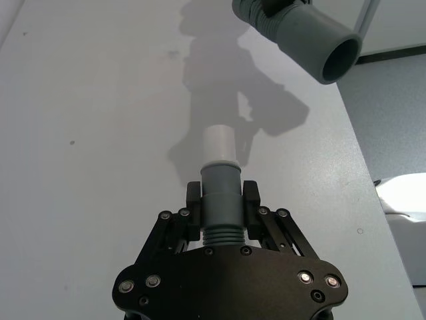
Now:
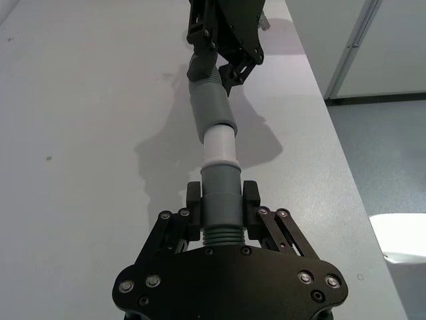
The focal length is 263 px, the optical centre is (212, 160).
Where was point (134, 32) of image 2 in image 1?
[138, 12]
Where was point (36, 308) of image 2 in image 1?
[78, 266]
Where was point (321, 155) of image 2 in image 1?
[325, 119]
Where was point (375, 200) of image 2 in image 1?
[401, 161]
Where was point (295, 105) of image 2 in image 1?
[300, 71]
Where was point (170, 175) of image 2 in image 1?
[180, 148]
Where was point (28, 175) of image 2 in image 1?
[57, 158]
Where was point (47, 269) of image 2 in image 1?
[82, 235]
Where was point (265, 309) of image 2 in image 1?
on the gripper
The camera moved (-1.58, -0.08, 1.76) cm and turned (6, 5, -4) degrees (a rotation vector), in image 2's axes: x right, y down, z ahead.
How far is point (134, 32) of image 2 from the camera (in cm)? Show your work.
In image 1: (138, 12)
Lens distortion: small
Without the rotation = (138, 12) rotated by (-6, -5, 4) degrees = (127, 38)
Disparity in x = 127 - 134 = -7 px, too small to triangulate
Depth ≈ 38.6 cm
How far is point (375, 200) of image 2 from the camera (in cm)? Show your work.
In image 1: (401, 161)
Lens distortion: small
Without the rotation = (401, 161) rotated by (-6, -5, 4) degrees = (368, 200)
Disparity in x = 368 - 375 = -7 px, too small to triangulate
Depth ≈ 96.8 cm
